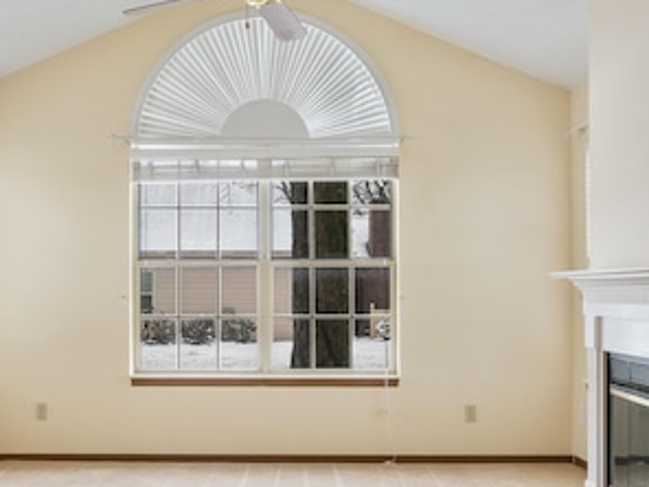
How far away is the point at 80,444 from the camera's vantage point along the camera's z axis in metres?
6.46

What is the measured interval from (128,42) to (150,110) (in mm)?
504

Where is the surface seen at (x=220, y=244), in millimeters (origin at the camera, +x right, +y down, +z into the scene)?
(-769, 10, 6753)

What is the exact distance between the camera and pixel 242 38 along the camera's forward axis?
6.65 meters

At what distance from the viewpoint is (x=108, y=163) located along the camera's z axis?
6584mm

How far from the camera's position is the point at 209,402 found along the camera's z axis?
21.4 feet

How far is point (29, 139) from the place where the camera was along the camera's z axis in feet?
21.6

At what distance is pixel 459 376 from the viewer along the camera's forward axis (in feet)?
21.5

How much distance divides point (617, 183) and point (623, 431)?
121cm

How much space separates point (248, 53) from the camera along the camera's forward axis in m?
6.66

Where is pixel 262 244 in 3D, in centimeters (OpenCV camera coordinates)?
(-46, 1, 676)

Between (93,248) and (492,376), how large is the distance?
117 inches

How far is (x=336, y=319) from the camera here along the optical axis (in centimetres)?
673

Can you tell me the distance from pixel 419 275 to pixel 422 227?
1.12ft

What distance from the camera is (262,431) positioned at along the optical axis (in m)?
6.50

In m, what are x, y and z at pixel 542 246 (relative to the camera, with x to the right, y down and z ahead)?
(1.53, 0.03, 6.61)

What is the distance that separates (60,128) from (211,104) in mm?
1104

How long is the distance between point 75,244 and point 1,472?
5.46 feet
